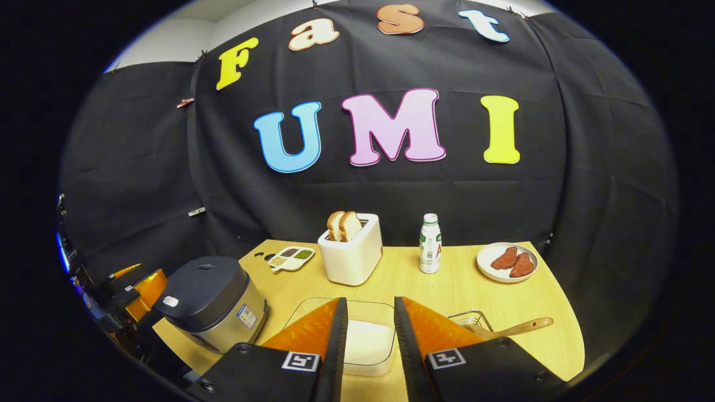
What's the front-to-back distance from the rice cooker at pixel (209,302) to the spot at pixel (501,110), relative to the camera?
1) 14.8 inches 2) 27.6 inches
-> 1)
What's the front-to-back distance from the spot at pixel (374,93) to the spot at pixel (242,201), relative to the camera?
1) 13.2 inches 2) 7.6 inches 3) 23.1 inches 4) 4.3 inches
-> 2)
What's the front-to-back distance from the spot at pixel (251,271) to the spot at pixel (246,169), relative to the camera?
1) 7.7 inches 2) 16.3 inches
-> 1)
